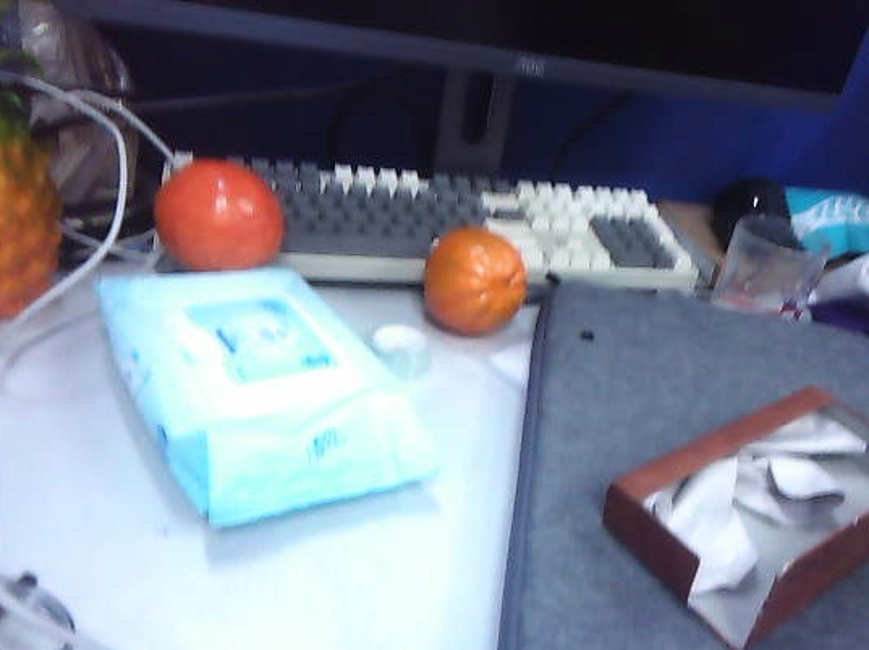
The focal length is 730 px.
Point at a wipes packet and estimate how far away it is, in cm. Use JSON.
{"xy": [256, 390], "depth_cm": 37.7}
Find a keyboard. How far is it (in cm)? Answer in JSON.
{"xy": [406, 217], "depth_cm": 60.0}
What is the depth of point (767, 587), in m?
0.35
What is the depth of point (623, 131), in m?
0.75
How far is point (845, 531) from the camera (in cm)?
31.1
